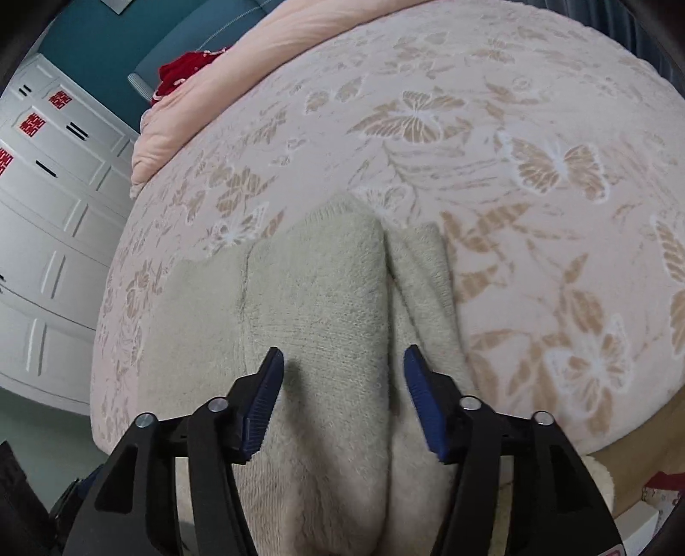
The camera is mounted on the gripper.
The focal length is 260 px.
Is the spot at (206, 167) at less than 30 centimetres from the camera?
no
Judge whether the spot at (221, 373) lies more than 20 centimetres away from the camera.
no
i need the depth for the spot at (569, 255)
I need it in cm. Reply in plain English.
Estimated at 13 centimetres.
